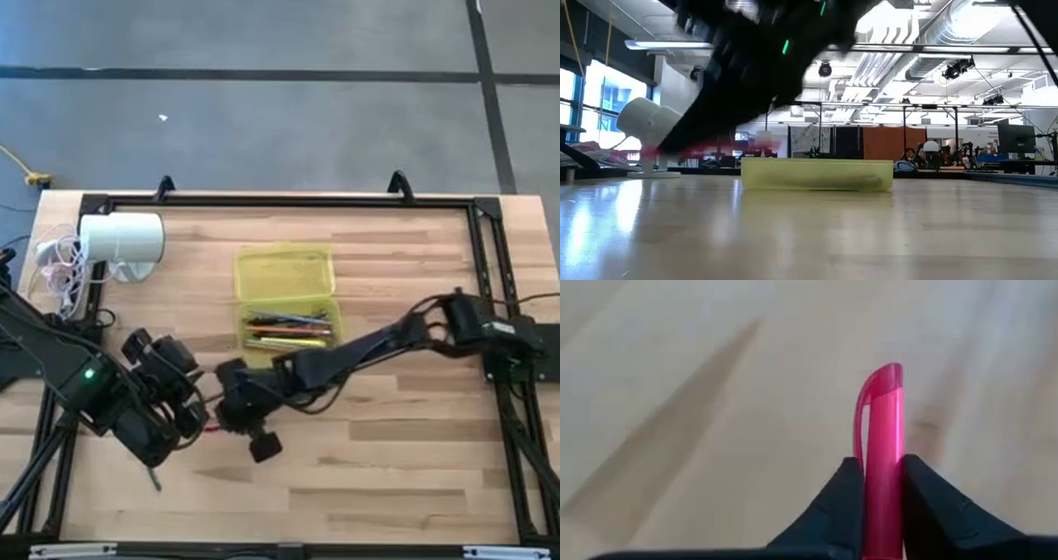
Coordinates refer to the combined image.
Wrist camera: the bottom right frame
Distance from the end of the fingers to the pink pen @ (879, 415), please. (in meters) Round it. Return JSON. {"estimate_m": 0.02}
